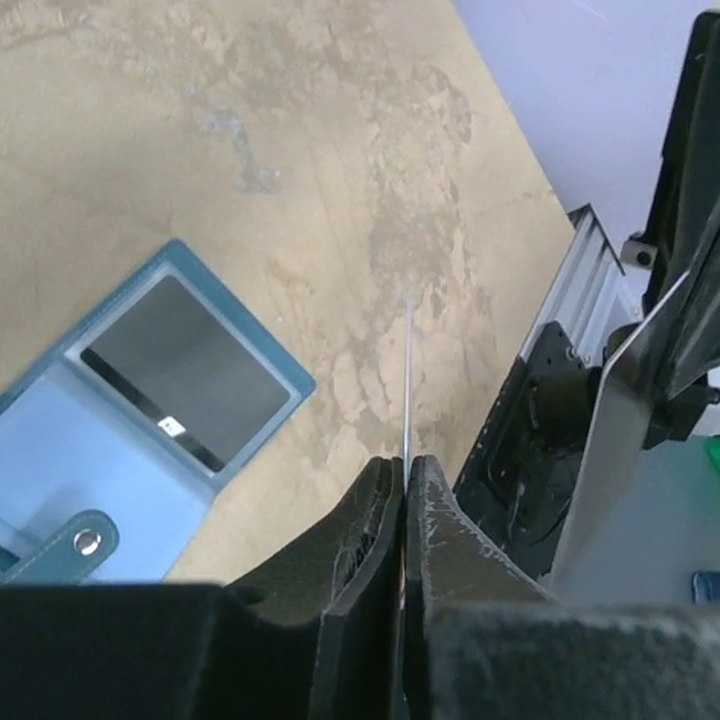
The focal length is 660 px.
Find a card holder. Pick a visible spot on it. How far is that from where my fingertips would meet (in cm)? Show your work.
Where the fingertips would meet: pixel (407, 471), depth ≈ 14.8 cm
Card holder: pixel (115, 438), depth ≈ 28.7 cm
Forward = object depth - fingertip depth = 28.7 - 14.8 = 13.9 cm
Right of the fingertips ≈ -13.6 cm
Down from the fingertips ≈ 0.9 cm
Total distance = sqrt(forward^2 + right^2 + down^2) = sqrt(13.9^2 + (-13.6)^2 + 0.9^2) = 19.5 cm
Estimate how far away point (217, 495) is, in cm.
32.7
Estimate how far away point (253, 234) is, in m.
0.383
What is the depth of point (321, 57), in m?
0.462
